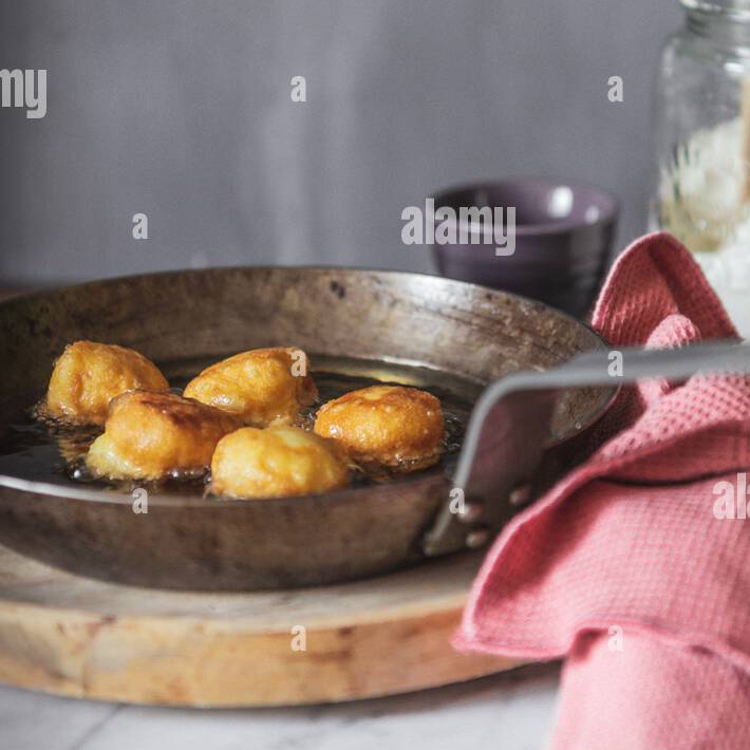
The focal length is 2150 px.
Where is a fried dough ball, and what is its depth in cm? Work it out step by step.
Position in the image: (155, 435)
Endpoints: (89, 452), (238, 420)
Size in pixels = sqrt((238 - 89)^2 + (452 - 420)^2) = 152 px
Real size: about 5.3 cm
Distance = focal length * real size / size in pixels = 2150 * 5.3 / 152 = 75.0 cm
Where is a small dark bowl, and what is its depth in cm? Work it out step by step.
Position in the image: (539, 240)
Endpoints: (436, 208), (611, 249)
Size in pixels = sqrt((611 - 436)^2 + (249 - 208)^2) = 180 px
Real size: about 8.2 cm
Distance = focal length * real size / size in pixels = 2150 * 8.2 / 180 = 97.9 cm
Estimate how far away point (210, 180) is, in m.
1.170
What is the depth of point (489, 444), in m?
0.689
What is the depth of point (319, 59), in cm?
114.5
